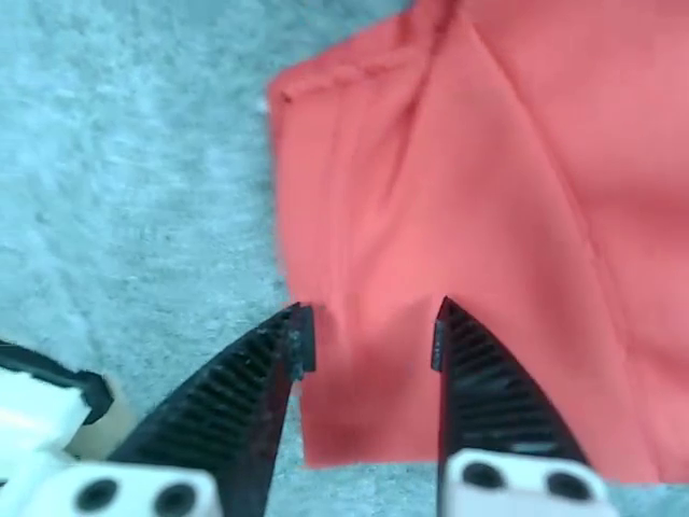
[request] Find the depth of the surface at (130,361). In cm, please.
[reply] 14.7
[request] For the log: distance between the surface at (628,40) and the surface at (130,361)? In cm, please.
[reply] 15.2
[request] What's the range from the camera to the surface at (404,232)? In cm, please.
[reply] 12.0
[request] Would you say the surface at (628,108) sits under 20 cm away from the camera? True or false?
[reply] true
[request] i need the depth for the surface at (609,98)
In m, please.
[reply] 0.105
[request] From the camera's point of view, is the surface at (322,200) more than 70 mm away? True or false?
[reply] true
